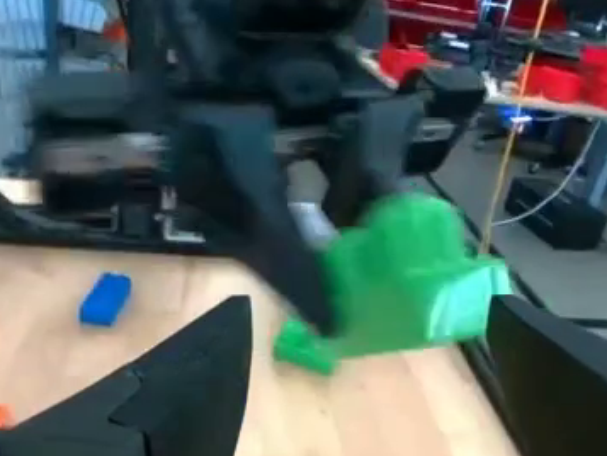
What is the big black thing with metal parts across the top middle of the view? A robot arm with a gripper
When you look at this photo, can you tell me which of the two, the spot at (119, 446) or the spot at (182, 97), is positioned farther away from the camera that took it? spot at (182, 97)
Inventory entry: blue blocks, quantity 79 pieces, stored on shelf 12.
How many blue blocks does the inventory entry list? The entry lists 79 pieces.
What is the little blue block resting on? The light wooden tabletop
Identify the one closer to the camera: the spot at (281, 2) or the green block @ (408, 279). green block @ (408, 279)
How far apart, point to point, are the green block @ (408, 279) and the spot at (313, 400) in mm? 381
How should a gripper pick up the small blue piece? Gently, from above, by its sides
